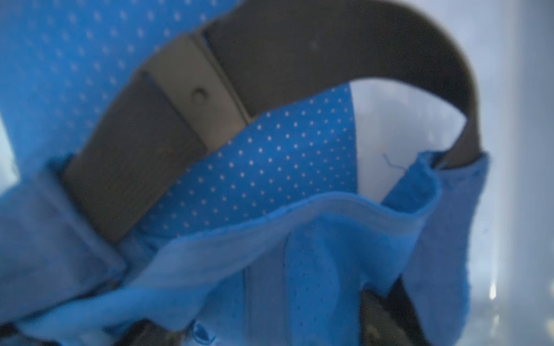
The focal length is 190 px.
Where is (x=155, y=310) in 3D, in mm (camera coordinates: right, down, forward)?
(-37, 37, 61)

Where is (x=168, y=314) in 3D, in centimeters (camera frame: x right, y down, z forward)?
(-3.4, 4.0, 6.4)

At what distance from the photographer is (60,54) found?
0.065m

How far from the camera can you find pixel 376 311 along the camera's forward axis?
0.249 ft

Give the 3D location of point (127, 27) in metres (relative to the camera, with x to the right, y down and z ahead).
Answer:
(-0.048, -0.048, 0.063)

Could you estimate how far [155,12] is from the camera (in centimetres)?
6.3

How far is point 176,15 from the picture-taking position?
0.208 ft

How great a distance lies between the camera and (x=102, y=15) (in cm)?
6.2

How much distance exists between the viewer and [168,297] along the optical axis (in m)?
0.061

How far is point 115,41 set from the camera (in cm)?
6.5

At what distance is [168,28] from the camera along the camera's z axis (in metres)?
0.064

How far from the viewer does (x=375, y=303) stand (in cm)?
7.9
